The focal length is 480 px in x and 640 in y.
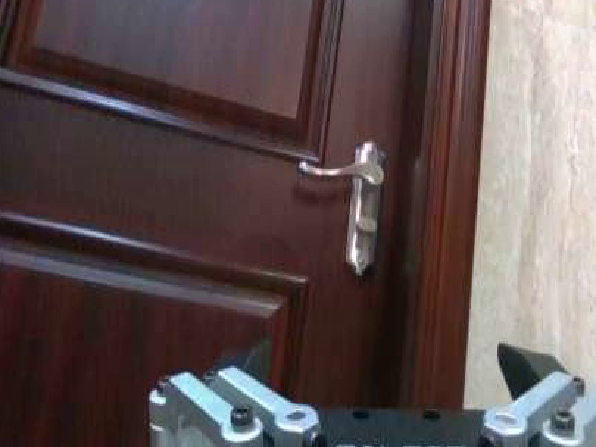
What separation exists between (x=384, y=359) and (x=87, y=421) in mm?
368

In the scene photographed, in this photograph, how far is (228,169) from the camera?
666 mm

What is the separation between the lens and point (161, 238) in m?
0.648

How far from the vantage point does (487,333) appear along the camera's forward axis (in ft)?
1.880

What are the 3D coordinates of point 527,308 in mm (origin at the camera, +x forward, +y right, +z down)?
(581, 293, 81)

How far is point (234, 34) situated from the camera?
689 millimetres

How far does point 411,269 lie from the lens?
0.600 meters

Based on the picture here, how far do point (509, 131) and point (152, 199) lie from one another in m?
0.478

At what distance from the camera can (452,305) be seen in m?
0.558

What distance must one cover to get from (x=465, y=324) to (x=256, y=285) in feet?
0.897

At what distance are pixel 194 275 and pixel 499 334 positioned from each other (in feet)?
1.295

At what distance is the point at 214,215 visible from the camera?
657mm

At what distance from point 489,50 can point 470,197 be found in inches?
6.52

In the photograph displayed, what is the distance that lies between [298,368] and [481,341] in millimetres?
240

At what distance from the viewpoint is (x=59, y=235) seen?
0.637 m

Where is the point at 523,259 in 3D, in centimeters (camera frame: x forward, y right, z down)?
(58.8, 29.2, 3.5)

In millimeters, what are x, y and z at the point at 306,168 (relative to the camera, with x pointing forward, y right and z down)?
(675, 14, -59)

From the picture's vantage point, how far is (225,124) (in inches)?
26.50
